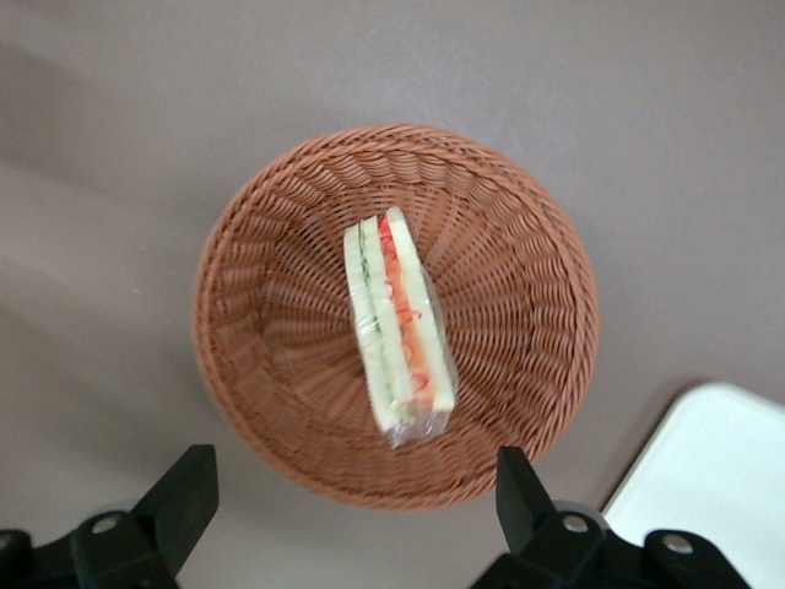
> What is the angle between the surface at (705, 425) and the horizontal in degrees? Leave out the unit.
0
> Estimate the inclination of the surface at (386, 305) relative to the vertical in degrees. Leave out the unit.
48
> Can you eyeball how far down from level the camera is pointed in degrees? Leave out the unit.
76
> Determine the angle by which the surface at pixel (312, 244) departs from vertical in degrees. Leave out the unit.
85
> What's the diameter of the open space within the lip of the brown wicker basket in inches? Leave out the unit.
11
